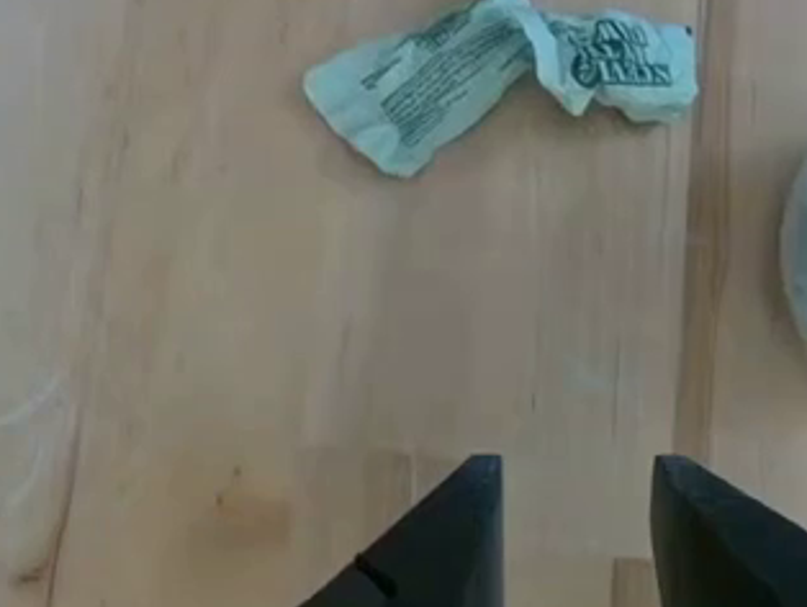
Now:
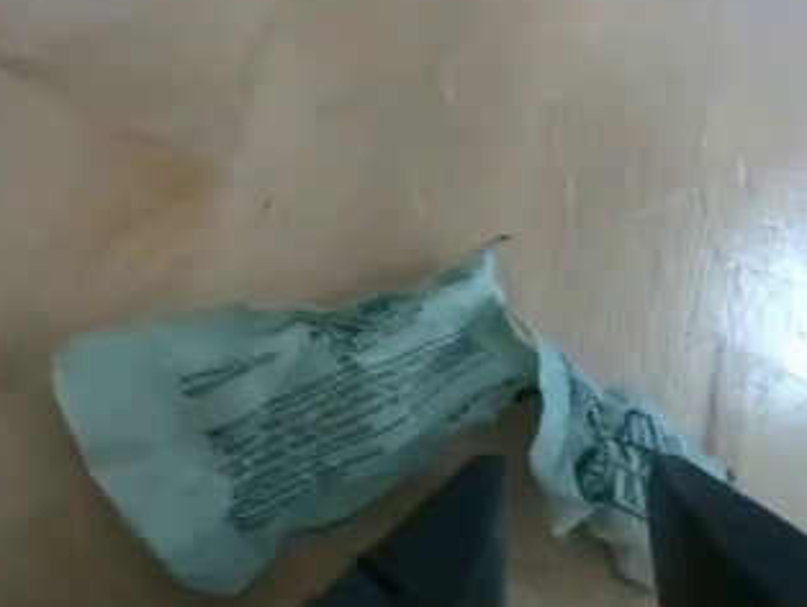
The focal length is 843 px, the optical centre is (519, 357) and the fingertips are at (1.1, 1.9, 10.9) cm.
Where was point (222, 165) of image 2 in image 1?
out of view
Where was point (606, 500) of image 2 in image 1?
[599, 82]
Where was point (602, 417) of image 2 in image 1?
[580, 35]
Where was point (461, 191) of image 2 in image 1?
out of view
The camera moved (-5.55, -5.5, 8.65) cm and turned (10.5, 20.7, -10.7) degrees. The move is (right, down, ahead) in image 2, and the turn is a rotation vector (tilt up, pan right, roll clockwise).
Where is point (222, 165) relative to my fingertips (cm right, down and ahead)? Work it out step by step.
In image 1: out of view, so can't triangulate
Depth by eye ≈ 10.0 cm
Right of the camera = (x − centre x) × depth ÷ focal length = (222 − 519) × 10.0 ÷ 843 = -3.5 cm
Down from the camera = (y − centre y) × depth ÷ focal length = (165 − 357) × 10.0 ÷ 843 = -2.3 cm
Offset = (right, down, depth) − fingertips = (-3.5, -2.3, 10.0) − (1.1, 1.9, 10.9) = (-4.6, -4.2, -0.9) cm
Between the fingers? no
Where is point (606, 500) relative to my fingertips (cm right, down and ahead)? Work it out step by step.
In image 1: (599, 82)
Lens distortion: small
Corrected for the turn = (599, 82) rotated by (-10.5, -20.7, 10.7) degrees = (328, 232)
Parallax in x = 328 − 606 = -278 px
Pixels from centre = 328 − 519 = -191 px
Depth = (focal length × move right − pixels from centre × move ahead) ÷ parallax = (843 × (-5.55) − (-191) × 8.65) ÷ (-278) = (-4678.65 − (-1652.15)) ÷ (-278) = -3026.5 ÷ (-278) = 10.9 cm
Right of the camera = (x − centre x) × depth ÷ focal length = (606 − 519) × 10.9 ÷ 843 = 1.1 cm
Down from the camera = (y − centre y) × depth ÷ focal length = (500 − 357) × 10.9 ÷ 843 = 1.8 cm
Offset = (right, down, depth) − fingertips = (1.1, 1.8, 10.9) − (1.1, 1.9, 10.9) = (0.0, -0.1, 0.0) cm
Between the fingers? yes
